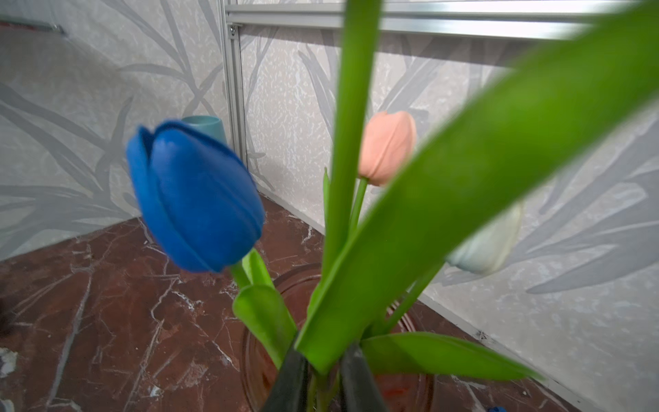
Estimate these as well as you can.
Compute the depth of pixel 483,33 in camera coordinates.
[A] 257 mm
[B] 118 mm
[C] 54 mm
A
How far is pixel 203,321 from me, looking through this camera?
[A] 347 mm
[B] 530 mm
A
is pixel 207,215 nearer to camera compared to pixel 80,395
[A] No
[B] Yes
B
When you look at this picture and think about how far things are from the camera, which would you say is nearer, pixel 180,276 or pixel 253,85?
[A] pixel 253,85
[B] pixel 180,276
B
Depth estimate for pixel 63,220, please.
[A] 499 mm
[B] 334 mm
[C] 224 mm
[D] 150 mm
A
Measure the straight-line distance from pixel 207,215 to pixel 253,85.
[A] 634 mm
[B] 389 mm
A
